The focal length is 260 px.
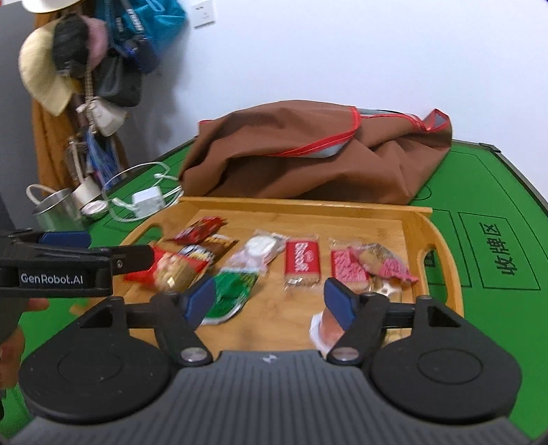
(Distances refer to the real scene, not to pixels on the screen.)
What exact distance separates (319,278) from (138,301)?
19.4 centimetres

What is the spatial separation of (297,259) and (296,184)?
12.0 centimetres

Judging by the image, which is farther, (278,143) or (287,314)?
(278,143)

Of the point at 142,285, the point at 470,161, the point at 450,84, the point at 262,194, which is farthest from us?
the point at 450,84

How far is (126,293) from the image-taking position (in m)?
0.256

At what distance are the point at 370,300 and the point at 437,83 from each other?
2.452 feet

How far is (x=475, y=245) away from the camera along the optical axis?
26.2 cm

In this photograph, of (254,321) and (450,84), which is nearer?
(254,321)

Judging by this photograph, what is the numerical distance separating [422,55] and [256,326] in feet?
2.485

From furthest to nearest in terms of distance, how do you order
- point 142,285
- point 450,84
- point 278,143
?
1. point 450,84
2. point 278,143
3. point 142,285

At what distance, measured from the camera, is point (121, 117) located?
0.651 meters

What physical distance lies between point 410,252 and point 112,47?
85.9 centimetres

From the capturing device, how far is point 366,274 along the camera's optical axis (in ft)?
0.773

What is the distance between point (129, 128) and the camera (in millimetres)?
1039

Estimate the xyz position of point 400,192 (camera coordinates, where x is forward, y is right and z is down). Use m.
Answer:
(0.302, 0.161, -0.038)

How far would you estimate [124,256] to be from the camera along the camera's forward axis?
145mm

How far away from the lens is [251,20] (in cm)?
62.4

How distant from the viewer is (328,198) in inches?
13.49

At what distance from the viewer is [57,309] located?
9.62 inches

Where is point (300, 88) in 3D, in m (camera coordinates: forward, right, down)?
(0.708, 0.081, -0.405)

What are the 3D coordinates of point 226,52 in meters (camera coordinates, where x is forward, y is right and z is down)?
(0.711, -0.154, -0.558)

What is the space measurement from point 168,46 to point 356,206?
34.90 inches

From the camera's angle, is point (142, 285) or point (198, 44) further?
point (198, 44)
